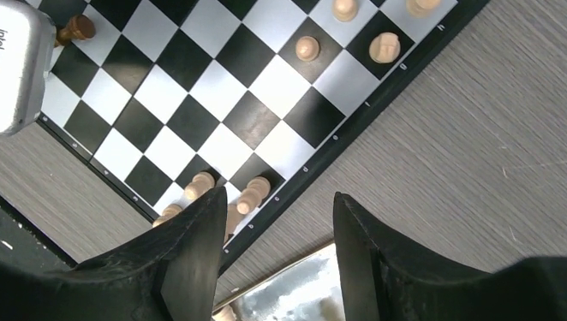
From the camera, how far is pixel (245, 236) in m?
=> 0.291
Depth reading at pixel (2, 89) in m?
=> 0.108
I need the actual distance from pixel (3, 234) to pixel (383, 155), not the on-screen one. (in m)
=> 0.365
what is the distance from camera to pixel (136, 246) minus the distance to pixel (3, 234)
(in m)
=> -0.272
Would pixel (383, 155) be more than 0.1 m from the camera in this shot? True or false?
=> True.
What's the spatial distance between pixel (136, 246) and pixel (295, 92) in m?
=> 0.184
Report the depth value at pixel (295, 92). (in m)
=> 0.253
